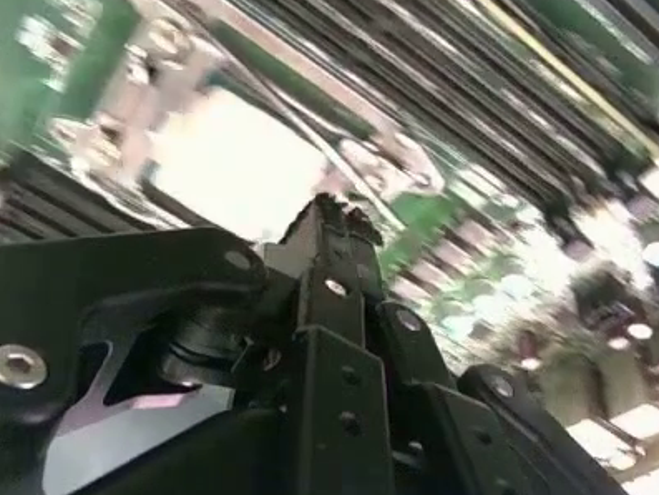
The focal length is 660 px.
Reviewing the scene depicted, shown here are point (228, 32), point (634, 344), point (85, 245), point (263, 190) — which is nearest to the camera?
point (85, 245)

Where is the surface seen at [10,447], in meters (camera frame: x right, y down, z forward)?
(-0.033, 0.021, 0.066)

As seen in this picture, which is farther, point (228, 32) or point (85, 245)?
point (228, 32)

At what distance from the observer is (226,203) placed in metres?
0.20

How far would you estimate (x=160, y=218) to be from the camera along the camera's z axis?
21.2 cm

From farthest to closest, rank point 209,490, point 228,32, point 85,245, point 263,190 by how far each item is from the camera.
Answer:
point 263,190 > point 228,32 > point 85,245 > point 209,490

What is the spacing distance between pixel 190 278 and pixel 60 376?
1.22 inches

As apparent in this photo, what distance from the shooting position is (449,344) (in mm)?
242

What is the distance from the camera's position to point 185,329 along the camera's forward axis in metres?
0.10

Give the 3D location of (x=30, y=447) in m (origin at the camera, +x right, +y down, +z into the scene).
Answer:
(-0.032, 0.021, 0.068)

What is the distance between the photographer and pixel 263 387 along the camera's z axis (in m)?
0.10

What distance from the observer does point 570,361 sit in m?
0.24

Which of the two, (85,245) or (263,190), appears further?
(263,190)

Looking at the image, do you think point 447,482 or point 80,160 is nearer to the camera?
point 447,482

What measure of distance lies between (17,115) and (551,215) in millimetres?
160

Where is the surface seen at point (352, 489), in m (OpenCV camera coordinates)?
(0.002, 0.026, 0.070)

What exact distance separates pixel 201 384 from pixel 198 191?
102 millimetres

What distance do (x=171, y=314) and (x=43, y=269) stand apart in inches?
0.90

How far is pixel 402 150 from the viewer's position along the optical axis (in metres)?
0.19

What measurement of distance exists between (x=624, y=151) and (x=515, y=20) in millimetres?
47

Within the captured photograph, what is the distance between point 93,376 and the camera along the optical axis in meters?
0.09

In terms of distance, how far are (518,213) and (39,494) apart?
6.40 inches

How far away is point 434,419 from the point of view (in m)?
0.09
